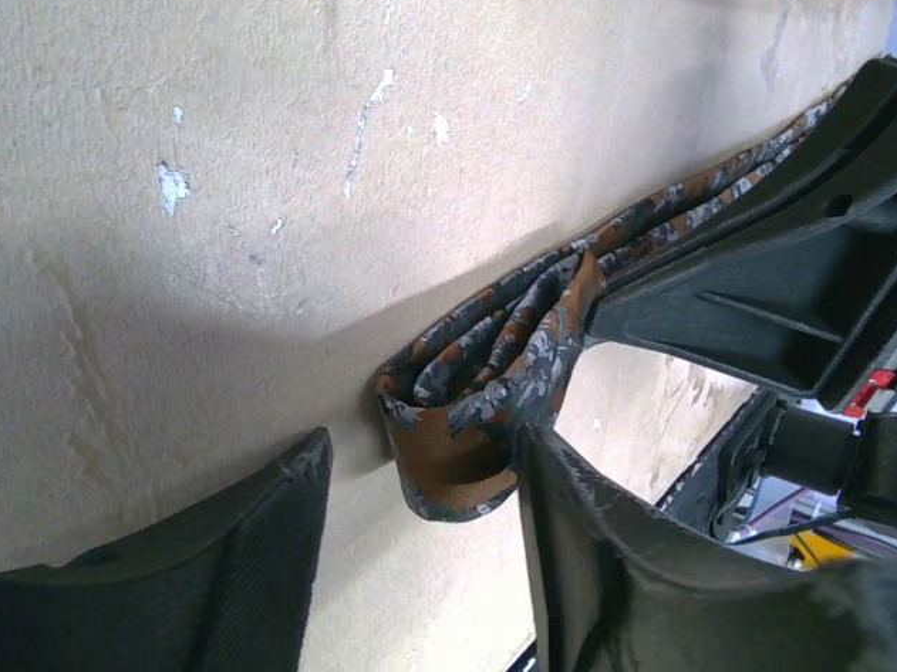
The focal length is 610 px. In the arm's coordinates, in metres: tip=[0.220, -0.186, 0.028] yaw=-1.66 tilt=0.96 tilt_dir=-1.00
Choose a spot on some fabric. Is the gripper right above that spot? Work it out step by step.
Fabric: at (476, 380)
Going straight down, the gripper lands at: (434, 440)
Offset right in the image ≈ 0.019 m
Offset up in the image ≈ 0.010 m
Image right, in the arm's axes = (cos(yaw), sin(yaw)) = (cos(-1.66), sin(-1.66)) = (-0.089, -0.996)
Image up, in the arm's axes = (-sin(yaw), cos(yaw)) = (0.996, -0.089)
Move = offset right · image right + offset up · image up = 0.019 · (-0.089, -0.996) + 0.010 · (0.996, -0.089) = (0.008, -0.020) m
Goal = tip + move = (0.220, -0.186) + (0.008, -0.020) = (0.228, -0.206) m
Distance to move = √(0.008² + (-0.020)²) = 0.022 m
Lined up (within 0.02 m)? 0.022 ≥ 0.02, so no
